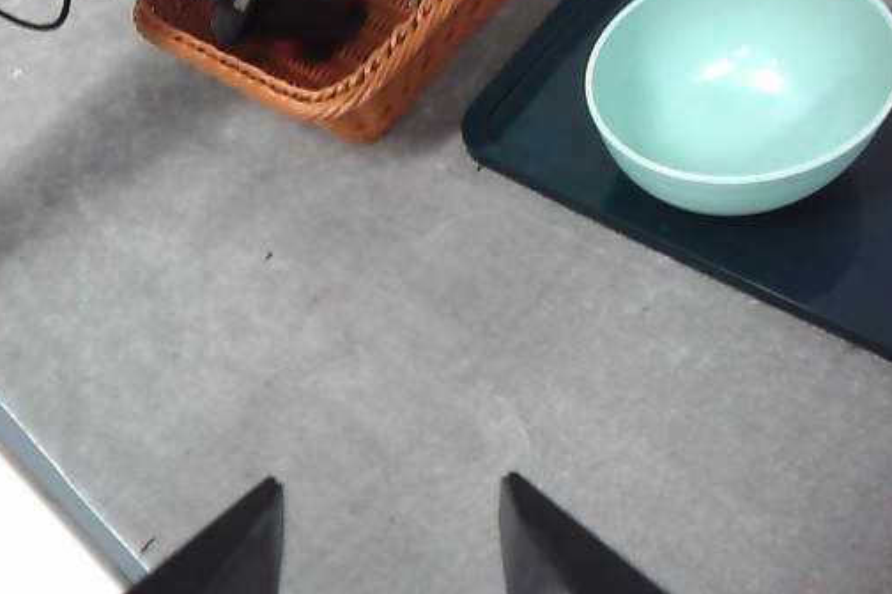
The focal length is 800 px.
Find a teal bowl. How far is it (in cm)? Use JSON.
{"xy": [749, 75], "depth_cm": 38.1}
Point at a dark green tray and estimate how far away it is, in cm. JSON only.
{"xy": [846, 258], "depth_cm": 33.2}
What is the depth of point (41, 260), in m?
0.481
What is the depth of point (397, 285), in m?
0.396
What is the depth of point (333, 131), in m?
0.459
